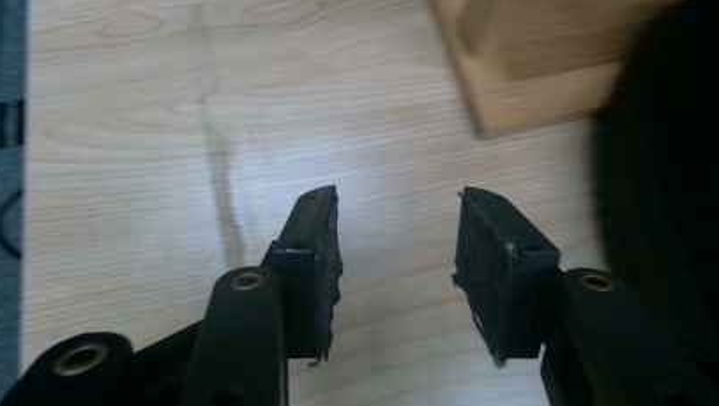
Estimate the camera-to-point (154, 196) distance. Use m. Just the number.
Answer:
0.161
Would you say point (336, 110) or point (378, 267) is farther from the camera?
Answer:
point (336, 110)
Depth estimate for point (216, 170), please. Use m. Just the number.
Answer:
0.165
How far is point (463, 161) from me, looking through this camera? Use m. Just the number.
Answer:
0.168
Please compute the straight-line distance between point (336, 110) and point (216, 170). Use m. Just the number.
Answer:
0.059
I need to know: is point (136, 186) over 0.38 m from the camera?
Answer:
No
